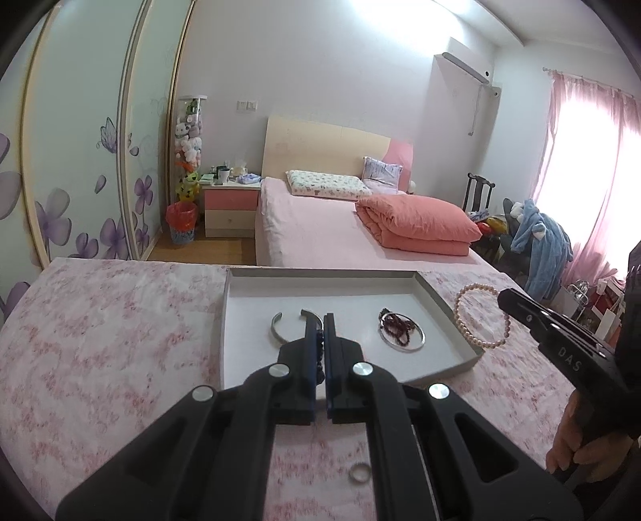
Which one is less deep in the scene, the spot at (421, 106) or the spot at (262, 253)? The spot at (262, 253)
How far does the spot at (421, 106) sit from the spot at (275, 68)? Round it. Roughly 1.5 m
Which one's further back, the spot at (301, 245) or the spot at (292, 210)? The spot at (292, 210)
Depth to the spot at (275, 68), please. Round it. Roughly 1.6 m
